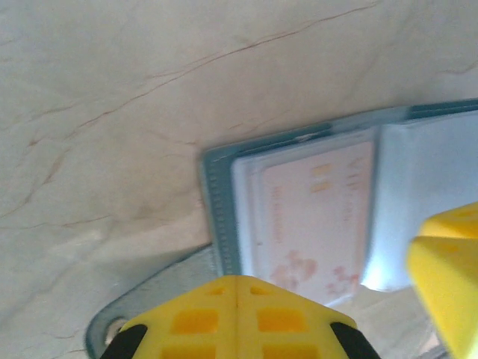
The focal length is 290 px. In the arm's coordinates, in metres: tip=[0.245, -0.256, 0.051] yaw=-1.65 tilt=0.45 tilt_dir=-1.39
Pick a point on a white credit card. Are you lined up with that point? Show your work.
White credit card: at (302, 194)
Spot straight below the gripper: (203, 242)
Error right in the image ~ 0.041 m
Error up in the image ~ 0.017 m
Image right, in the arm's axes = (cos(yaw), sin(yaw)) = (cos(-1.65), sin(-1.65)) = (-0.079, -0.997)
Image up, in the arm's axes = (-sin(yaw), cos(yaw)) = (0.997, -0.079)
Move = error right * image right + error up * image up = 0.041 * (-0.079, -0.997) + 0.017 * (0.997, -0.079) = (0.014, -0.042) m
Target = tip + move = (0.245, -0.256) + (0.014, -0.042) = (0.259, -0.298) m
Length of the move = sqrt(0.014**2 + (-0.042)**2) = 0.044 m
Lined up (within 0.02 m)? 0.044 >= 0.02, so no
